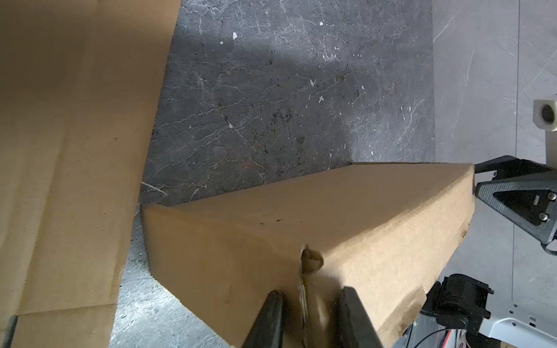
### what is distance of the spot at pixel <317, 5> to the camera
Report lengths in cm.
31.1 cm or so.

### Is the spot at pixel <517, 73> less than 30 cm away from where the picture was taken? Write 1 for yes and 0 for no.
0

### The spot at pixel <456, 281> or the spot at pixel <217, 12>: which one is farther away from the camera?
My answer is the spot at pixel <456, 281>.

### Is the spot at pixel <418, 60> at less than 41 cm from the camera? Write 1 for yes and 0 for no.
0

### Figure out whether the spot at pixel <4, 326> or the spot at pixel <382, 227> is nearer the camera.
That's the spot at pixel <382, 227>.

